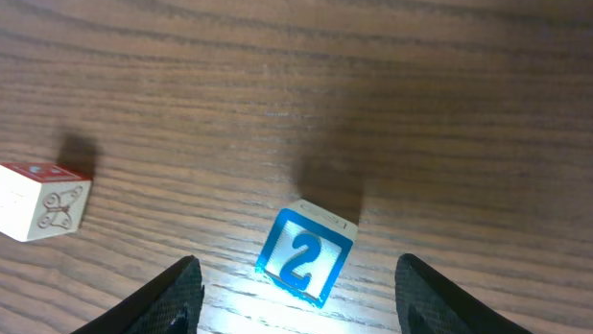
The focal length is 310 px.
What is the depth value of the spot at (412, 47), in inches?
5.2 inches
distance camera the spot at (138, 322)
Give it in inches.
2.4 inches
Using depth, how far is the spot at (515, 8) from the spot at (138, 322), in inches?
6.5 inches
